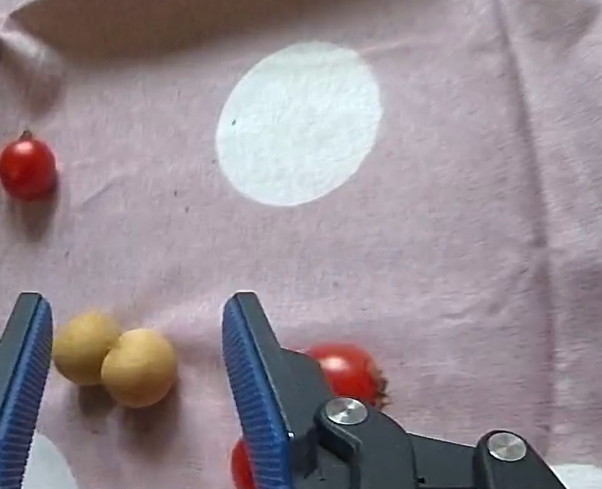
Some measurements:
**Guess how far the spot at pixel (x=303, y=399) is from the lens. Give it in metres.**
0.091

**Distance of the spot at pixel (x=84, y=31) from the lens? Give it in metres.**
0.250

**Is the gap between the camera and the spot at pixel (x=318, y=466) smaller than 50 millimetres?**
no

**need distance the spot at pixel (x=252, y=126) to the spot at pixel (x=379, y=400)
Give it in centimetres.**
11.8

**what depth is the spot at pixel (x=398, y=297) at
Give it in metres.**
0.179

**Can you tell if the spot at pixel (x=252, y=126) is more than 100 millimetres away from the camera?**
yes

